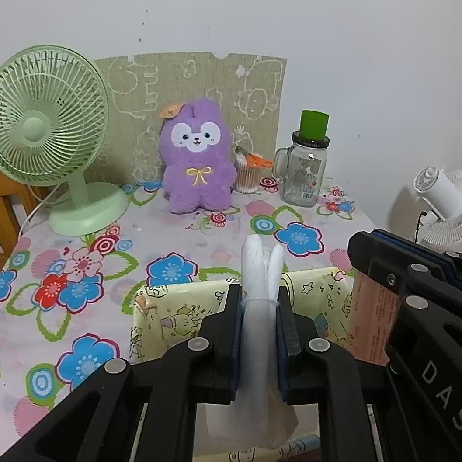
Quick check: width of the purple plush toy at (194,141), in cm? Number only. 12.3
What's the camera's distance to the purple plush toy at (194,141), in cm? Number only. 45.7
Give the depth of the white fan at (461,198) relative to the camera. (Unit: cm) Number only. 59.7
